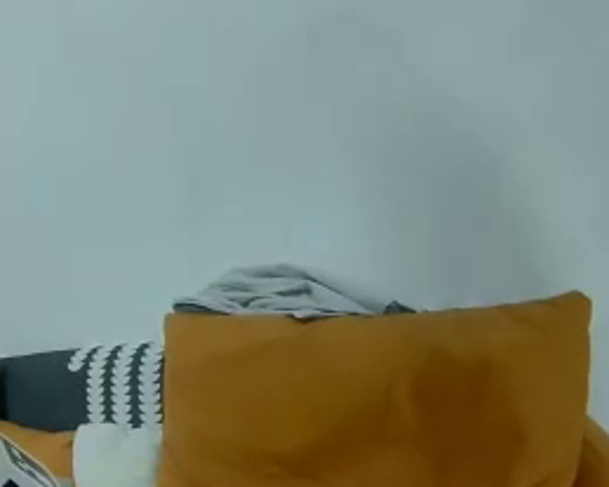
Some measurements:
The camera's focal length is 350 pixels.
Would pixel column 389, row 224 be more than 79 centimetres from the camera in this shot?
No.
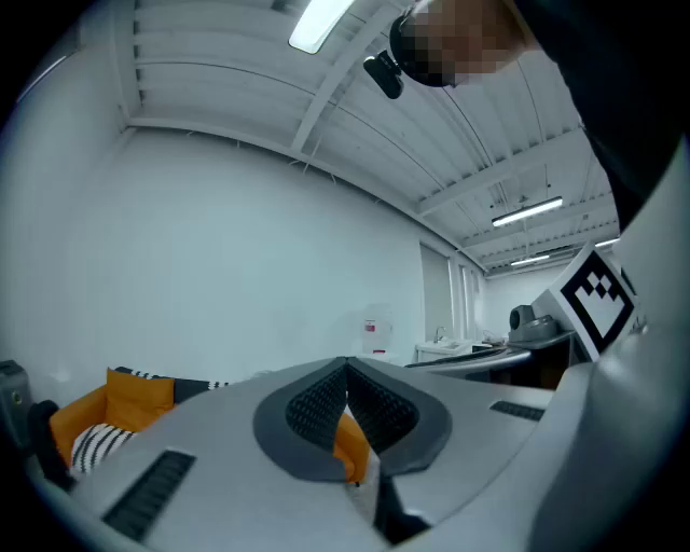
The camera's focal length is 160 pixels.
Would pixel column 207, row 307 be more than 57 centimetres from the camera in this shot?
Yes.
